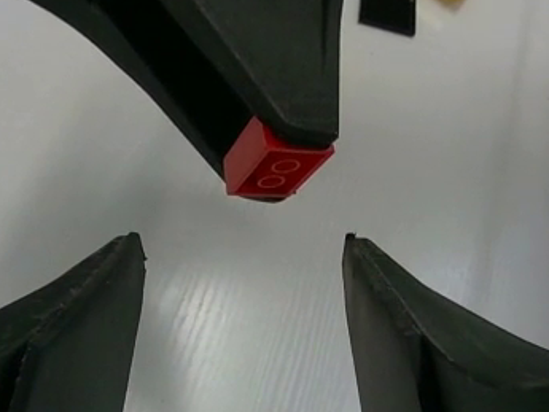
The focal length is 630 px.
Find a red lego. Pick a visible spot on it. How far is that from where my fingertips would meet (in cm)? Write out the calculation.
Where the fingertips would meet: at (240, 254), depth ≈ 14.9 cm
Red lego: at (264, 167), depth ≈ 13.3 cm
Ahead = object depth − fingertip depth = 13.3 − 14.9 = -1.6 cm
Right of the fingertips ≈ 0.6 cm
Down from the fingertips ≈ -2.0 cm
Total distance = √(ahead² + right² + down²) = √((-1.6)² + 0.6² + (-2.0)²) = 2.6 cm
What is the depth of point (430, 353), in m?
0.079
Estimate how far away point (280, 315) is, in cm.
36.5
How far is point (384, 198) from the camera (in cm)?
41.9
